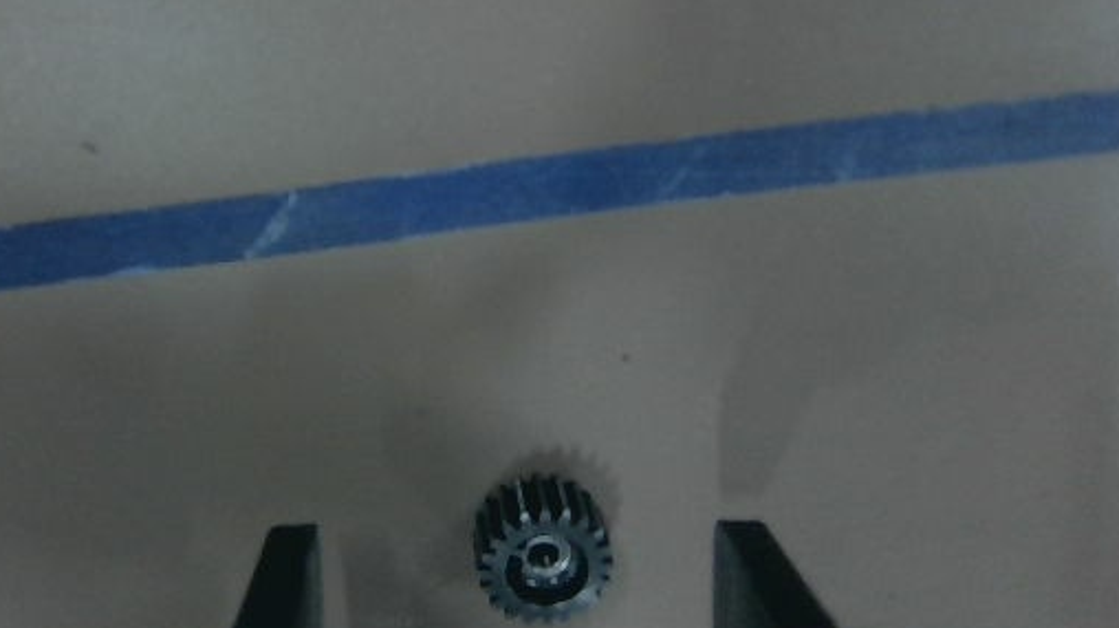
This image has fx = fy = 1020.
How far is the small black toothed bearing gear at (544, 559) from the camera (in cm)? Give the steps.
True size: about 2.3 cm
Opposite edges: (544, 477), (544, 620)
Size in pixels = 620 - 477 = 143 px
Depth = focal length * true size / size in pixels = 1020 * 2.3 / 143 = 16.4 cm
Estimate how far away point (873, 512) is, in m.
0.172
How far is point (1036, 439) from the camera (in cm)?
16.9
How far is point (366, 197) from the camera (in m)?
0.153
